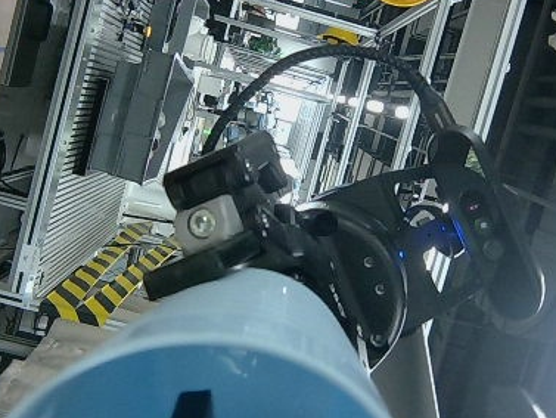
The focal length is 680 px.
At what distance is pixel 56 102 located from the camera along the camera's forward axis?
1929 millimetres

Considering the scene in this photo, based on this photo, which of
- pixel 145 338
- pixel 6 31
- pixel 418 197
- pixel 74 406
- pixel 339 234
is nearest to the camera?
pixel 145 338

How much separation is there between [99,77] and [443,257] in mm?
1933

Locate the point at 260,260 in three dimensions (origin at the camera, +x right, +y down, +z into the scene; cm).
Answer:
(-0.6, 1.6, 21.7)

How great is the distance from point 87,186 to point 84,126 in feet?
1.05

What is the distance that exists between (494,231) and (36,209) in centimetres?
187.3

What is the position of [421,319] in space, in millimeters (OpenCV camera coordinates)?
(67, 51, 320)

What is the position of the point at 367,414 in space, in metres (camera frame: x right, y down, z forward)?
(0.019, 0.044, 0.148)

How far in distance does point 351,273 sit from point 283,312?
0.13m

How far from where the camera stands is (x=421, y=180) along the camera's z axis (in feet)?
1.02

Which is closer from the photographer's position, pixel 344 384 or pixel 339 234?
pixel 344 384

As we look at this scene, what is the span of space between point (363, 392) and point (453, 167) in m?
0.17

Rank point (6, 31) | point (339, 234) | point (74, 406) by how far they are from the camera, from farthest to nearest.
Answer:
point (6, 31)
point (339, 234)
point (74, 406)

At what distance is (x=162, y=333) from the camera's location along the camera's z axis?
0.13m

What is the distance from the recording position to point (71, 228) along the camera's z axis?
2336 mm

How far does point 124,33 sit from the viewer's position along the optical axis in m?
2.23

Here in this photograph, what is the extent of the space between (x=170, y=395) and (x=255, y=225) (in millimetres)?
62

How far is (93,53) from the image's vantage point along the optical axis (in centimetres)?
200.3

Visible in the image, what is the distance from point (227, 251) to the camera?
0.20 meters

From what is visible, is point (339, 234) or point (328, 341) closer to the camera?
point (328, 341)

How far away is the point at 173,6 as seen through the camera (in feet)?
7.87

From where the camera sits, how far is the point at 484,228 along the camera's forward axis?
0.941ft
